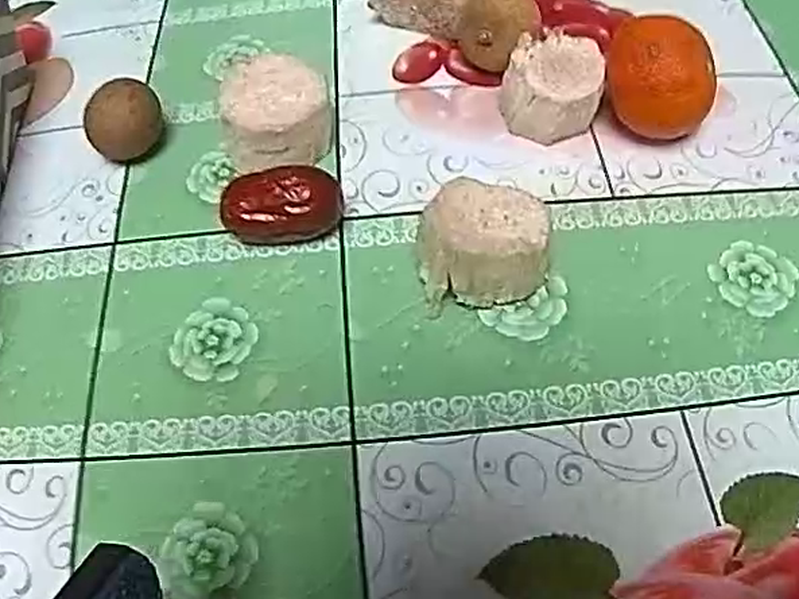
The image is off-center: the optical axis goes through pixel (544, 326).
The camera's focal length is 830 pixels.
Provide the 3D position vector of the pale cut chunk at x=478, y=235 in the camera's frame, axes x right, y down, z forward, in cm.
(-0.6, -1.5, 17.5)
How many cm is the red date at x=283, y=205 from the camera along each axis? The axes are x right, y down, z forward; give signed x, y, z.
(-5.0, -2.3, 17.9)
